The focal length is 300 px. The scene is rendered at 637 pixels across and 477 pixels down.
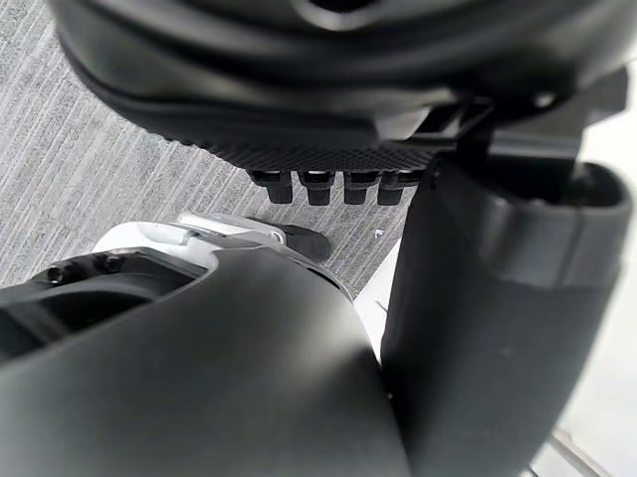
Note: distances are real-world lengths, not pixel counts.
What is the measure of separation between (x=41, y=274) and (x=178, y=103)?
157 mm

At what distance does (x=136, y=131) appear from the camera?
56.1 centimetres

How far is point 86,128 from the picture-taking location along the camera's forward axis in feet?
1.823

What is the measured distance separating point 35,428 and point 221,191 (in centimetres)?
59.8

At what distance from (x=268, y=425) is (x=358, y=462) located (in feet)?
0.060

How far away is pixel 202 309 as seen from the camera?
2.67 inches

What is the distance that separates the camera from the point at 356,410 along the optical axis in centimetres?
6.3

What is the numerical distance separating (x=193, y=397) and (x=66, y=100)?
0.754 meters

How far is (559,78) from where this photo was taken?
4.3cm

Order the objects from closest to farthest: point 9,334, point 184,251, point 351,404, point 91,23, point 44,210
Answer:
point 91,23 < point 351,404 < point 9,334 < point 184,251 < point 44,210

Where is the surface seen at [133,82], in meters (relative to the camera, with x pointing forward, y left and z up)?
(0.047, 0.032, 0.027)

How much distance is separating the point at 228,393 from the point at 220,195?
1.940 ft

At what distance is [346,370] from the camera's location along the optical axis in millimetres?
70

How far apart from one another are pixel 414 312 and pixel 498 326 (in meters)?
0.017

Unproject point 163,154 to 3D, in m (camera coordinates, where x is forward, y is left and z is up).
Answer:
(0.571, 0.327, 0.190)

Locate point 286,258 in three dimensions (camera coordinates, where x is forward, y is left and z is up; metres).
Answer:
(0.106, 0.017, -0.002)

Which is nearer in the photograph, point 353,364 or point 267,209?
point 353,364

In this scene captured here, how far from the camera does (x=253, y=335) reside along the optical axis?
0.067m

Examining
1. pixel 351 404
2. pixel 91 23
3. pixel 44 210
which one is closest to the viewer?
pixel 91 23

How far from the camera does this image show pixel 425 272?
0.057 m

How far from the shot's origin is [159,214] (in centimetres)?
58.6

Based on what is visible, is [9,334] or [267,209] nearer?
[9,334]

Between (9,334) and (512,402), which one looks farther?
(9,334)
